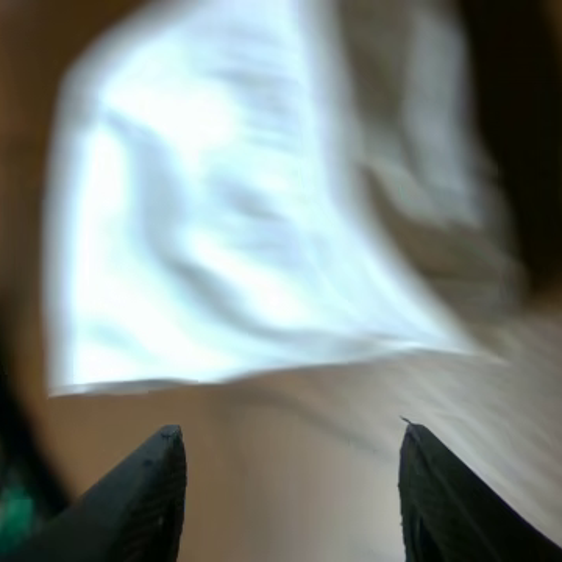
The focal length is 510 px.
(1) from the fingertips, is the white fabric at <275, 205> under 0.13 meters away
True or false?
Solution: true
